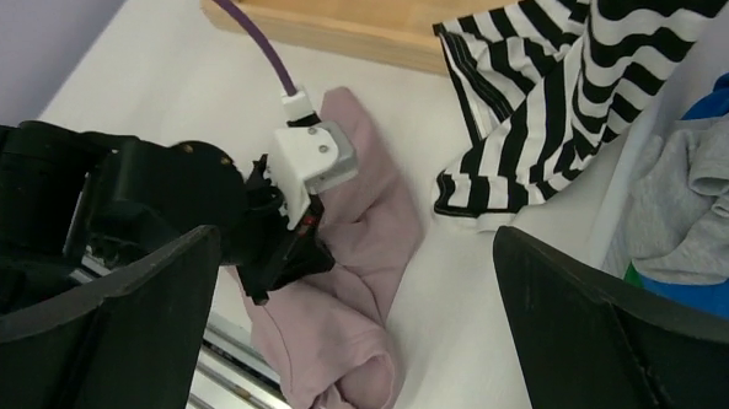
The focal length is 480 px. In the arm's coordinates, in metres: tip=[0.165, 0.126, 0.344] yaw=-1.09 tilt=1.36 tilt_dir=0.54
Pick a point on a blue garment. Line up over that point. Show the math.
Blue garment: pixel (727, 299)
Where the gripper would land: (473, 360)
Offset right in the picture ≈ 0.177 m
Offset up in the picture ≈ 0.019 m
Picture right, in the arm's axes = (cos(yaw), sin(yaw)) = (cos(-1.09), sin(-1.09)) = (0.462, -0.887)
Picture up, in the arm's axes = (-sin(yaw), cos(yaw)) = (0.887, 0.462)
Move = offset right × picture right + offset up × picture up = 0.177 × (0.462, -0.887) + 0.019 × (0.887, 0.462) = (0.099, -0.148) m
Goal = tip + move = (0.165, 0.126) + (0.099, -0.148) = (0.264, -0.022) m
Distance to move = √(0.099² + (-0.148)²) = 0.178 m
Lined up before moving (within 0.02 m)? 0.178 ≥ 0.02, so no
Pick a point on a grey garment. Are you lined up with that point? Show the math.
Grey garment: pixel (689, 205)
Where the gripper would land: (473, 360)
Offset right in the picture ≈ 0.170 m
Offset up in the picture ≈ 0.083 m
Picture right, in the arm's axes = (cos(yaw), sin(yaw)) = (cos(-1.09), sin(-1.09)) = (0.462, -0.887)
Picture up, in the arm's axes = (-sin(yaw), cos(yaw)) = (0.887, 0.462)
Move = offset right × picture right + offset up × picture up = 0.170 × (0.462, -0.887) + 0.083 × (0.887, 0.462) = (0.152, -0.112) m
Goal = tip + move = (0.165, 0.126) + (0.152, -0.112) = (0.317, 0.014) m
Distance to move = √(0.152² + (-0.112)²) = 0.189 m
Lined up (within 0.02 m)? 0.189 ≥ 0.02, so no
